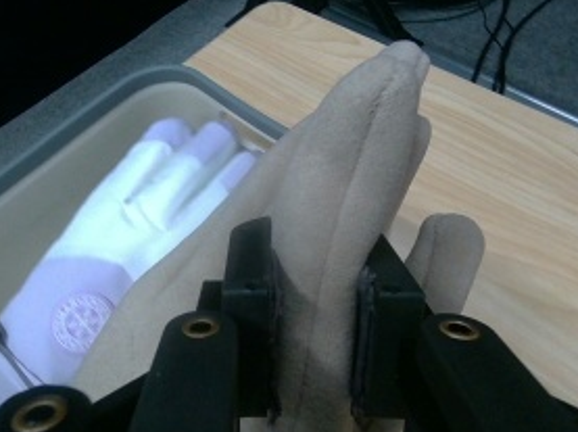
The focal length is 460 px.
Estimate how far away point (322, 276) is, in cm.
8.8
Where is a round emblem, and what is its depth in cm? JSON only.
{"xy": [82, 316], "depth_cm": 21.8}
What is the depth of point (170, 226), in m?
0.237
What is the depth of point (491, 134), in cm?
33.2
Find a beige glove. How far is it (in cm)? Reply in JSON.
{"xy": [328, 182], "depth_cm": 9.2}
